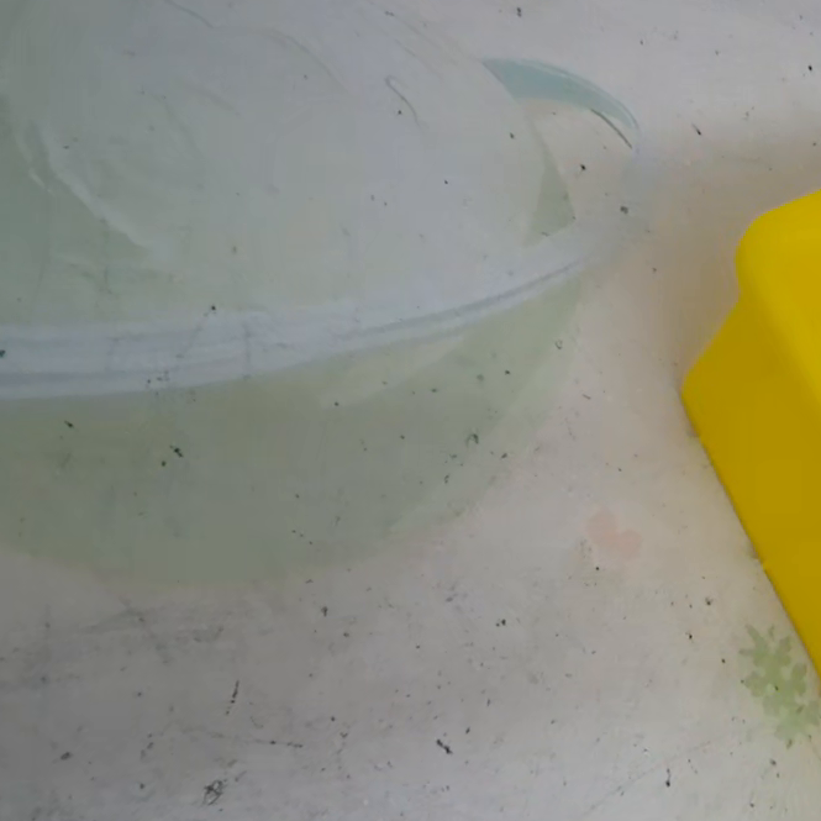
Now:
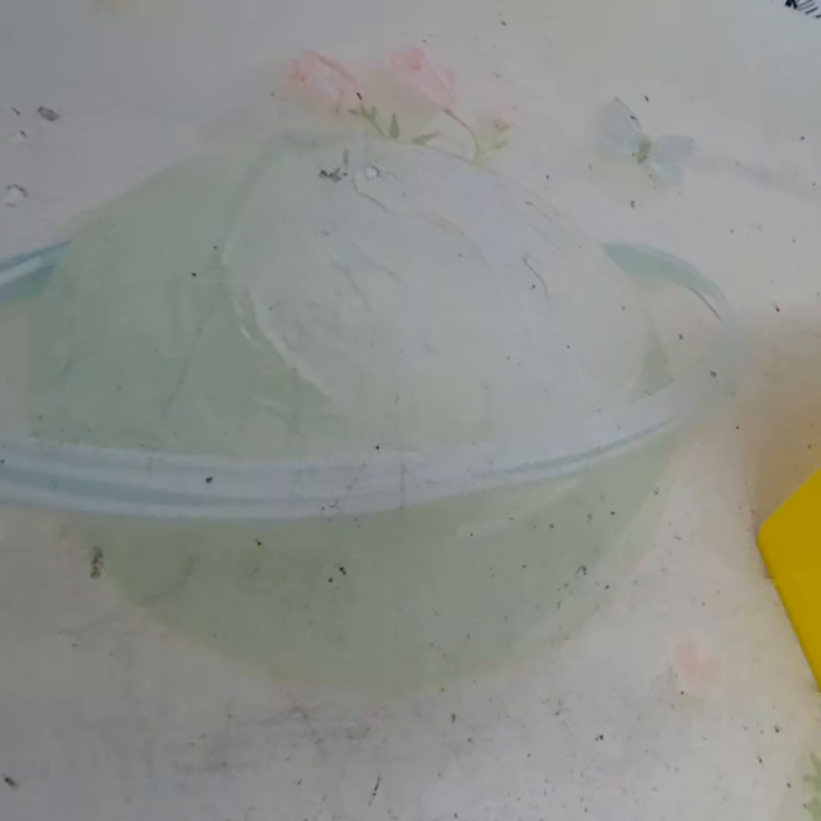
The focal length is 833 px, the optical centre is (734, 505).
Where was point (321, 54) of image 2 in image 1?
out of view
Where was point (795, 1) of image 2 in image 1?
out of view
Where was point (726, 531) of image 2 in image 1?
[643, 387]
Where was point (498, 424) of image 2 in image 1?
[362, 274]
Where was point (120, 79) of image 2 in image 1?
out of view
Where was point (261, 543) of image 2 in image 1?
[72, 425]
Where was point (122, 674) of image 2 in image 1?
out of view
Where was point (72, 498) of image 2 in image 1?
out of view
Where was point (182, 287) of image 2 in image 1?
out of view
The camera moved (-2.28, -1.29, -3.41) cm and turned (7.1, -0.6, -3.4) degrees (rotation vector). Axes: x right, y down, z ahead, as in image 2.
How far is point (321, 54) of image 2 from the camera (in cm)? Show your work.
In image 1: out of view, so can't triangulate
Depth by eye ≈ 31.7 cm
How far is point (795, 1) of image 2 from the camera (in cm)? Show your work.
In image 1: out of view, so can't triangulate
Depth by eye ≈ 48.1 cm
